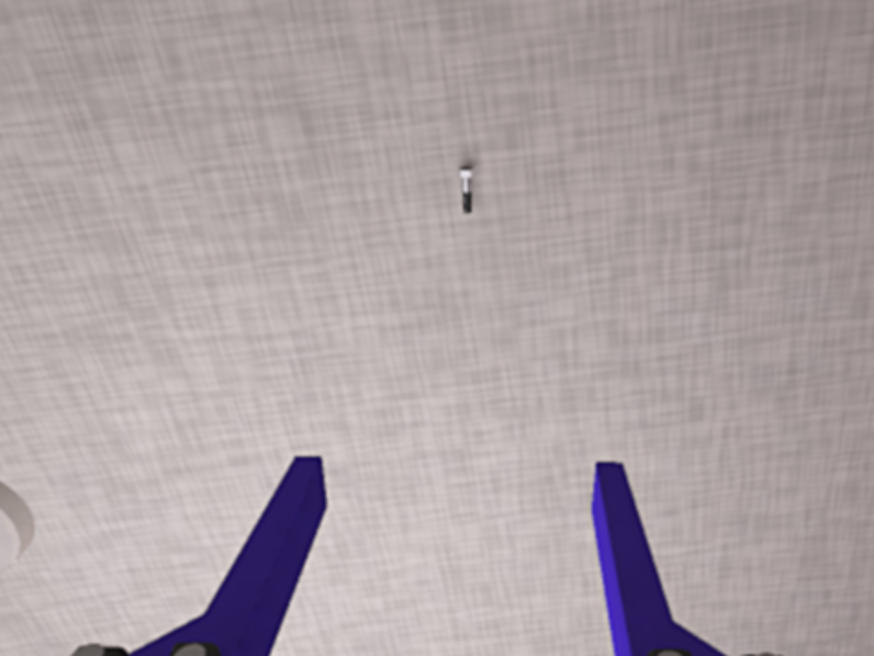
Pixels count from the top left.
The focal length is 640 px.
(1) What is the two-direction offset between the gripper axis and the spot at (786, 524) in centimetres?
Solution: Right 22.6 cm; down 26.2 cm
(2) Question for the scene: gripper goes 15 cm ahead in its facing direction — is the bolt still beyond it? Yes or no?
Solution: Yes
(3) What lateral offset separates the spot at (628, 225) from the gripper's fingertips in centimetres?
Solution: Right 8.4 cm
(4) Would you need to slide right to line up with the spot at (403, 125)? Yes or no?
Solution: No
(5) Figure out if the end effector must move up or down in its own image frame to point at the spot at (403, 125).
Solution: Up
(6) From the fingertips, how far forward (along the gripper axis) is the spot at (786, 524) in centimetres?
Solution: 27.2 cm
